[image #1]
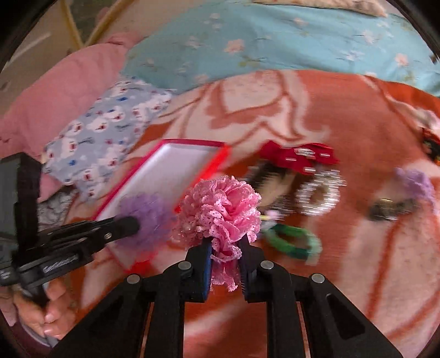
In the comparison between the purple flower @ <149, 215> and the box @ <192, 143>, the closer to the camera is the purple flower.
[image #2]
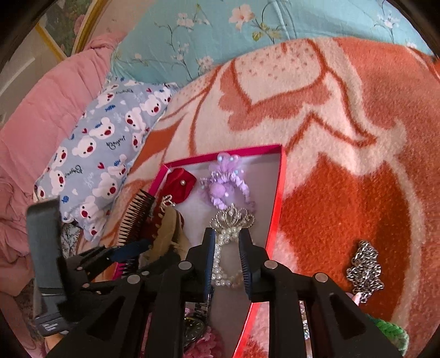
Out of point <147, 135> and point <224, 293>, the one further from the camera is point <147, 135>.
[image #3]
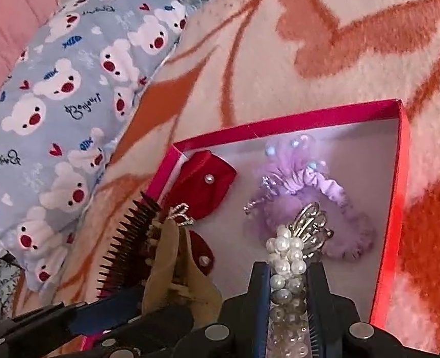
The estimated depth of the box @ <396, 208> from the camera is 12 cm.
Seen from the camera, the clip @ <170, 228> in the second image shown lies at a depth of 19 cm.
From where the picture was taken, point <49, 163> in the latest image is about 39 cm away.
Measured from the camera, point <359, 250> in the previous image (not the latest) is 11 cm away.
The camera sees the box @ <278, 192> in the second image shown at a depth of 15 cm.
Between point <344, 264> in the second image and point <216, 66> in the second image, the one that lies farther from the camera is point <216, 66> in the second image.
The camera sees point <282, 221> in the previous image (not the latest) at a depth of 16 cm.
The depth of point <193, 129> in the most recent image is 34 cm.
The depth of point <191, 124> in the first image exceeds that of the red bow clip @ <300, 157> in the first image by 24 cm.
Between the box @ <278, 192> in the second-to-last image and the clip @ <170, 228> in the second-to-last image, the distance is 12 cm.
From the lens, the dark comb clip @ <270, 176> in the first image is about 23 cm away.
